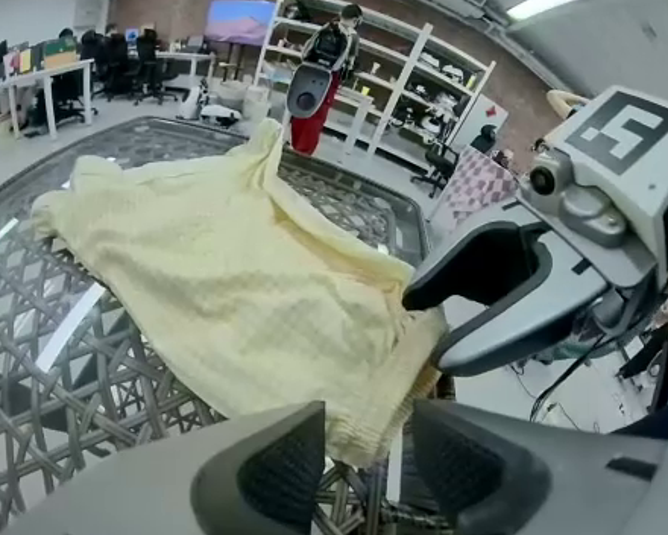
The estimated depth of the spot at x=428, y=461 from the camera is 2.7 in.
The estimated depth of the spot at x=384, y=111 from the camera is 114.2 in.
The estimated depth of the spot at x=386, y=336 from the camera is 5.2 in.
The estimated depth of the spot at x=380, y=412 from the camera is 3.7 in.
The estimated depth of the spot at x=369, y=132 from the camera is 125.5 in.
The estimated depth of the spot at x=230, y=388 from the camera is 3.8 in.
